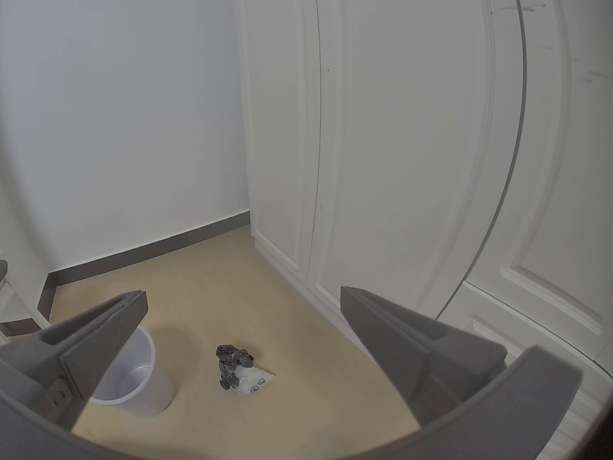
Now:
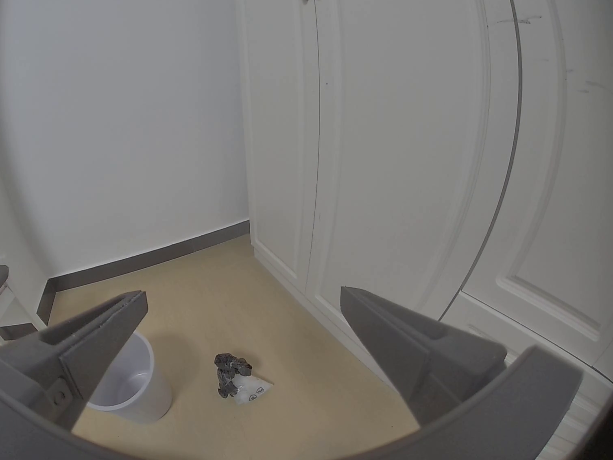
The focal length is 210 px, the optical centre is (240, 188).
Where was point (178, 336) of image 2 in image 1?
[179, 328]
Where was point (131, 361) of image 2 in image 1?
[132, 355]
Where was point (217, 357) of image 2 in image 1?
[219, 348]
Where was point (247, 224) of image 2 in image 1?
[247, 215]
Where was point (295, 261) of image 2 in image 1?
[296, 252]
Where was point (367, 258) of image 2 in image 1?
[369, 248]
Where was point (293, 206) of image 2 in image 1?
[293, 196]
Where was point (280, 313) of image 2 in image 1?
[281, 304]
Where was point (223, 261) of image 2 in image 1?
[224, 252]
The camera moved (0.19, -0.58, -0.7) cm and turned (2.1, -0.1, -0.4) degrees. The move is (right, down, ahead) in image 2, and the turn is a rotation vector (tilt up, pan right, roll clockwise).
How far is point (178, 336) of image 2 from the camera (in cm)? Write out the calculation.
In image 1: (179, 328)
Lens distortion: too large to triangulate
Depth by eye ≈ 65.7 cm
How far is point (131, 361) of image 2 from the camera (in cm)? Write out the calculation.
In image 1: (132, 355)
Lens distortion: too large to triangulate
Depth by eye ≈ 47.8 cm
